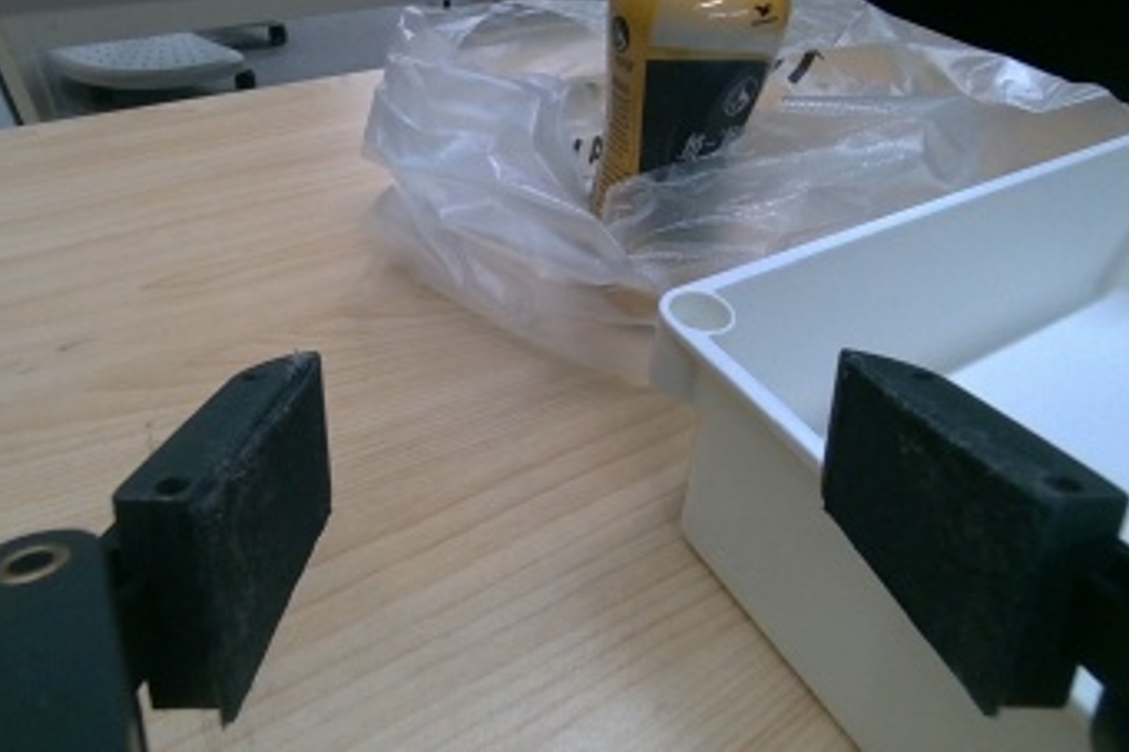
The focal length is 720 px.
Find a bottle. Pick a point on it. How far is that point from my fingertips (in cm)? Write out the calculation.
Where the fingertips would meet: pixel (565, 402), depth ≈ 11.4 cm
Bottle: pixel (700, 8), depth ≈ 21.4 cm
Ahead = object depth - fingertip depth = 21.4 - 11.4 = 10.0 cm
Right of the fingertips ≈ 4.9 cm
Down from the fingertips ≈ -11.1 cm
Total distance = √(ahead² + right² + down²) = √(10.0² + 4.9² + (-11.1)²) = 15.7 cm
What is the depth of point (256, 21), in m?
1.316
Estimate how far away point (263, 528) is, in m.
0.078
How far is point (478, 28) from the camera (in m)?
0.339
